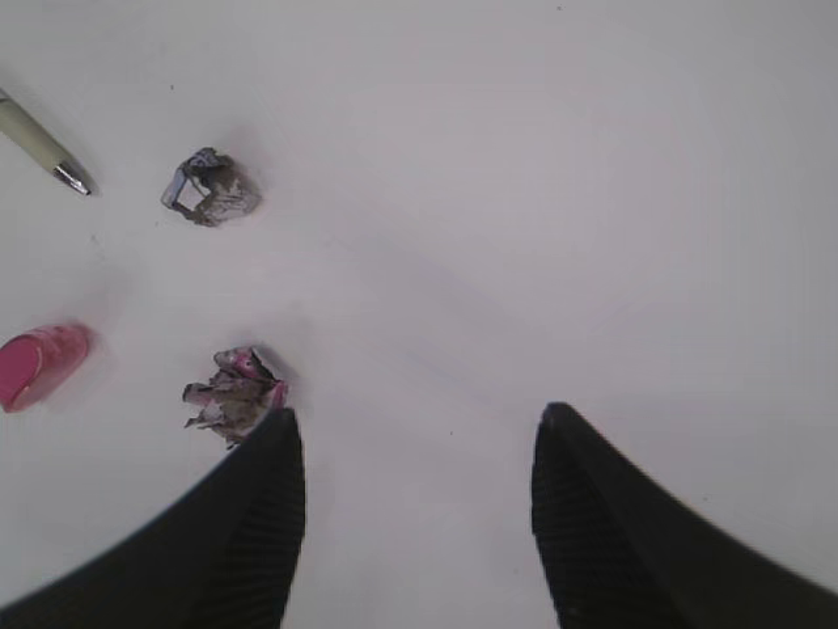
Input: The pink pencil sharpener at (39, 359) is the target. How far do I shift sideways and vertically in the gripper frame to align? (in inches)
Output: Left by 5.8in; down by 2.3in
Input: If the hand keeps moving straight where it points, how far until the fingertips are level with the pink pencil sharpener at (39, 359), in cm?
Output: 12.8cm
